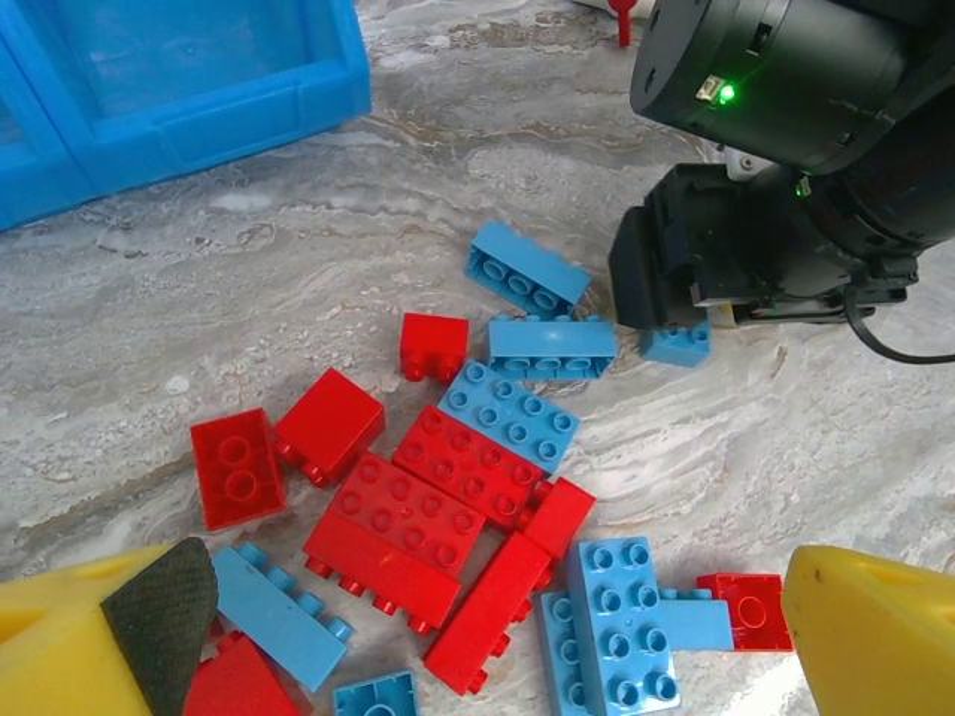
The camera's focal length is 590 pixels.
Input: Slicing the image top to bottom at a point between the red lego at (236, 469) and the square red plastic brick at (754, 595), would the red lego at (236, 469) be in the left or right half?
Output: left
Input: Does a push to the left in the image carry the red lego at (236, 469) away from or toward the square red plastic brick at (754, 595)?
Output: away from
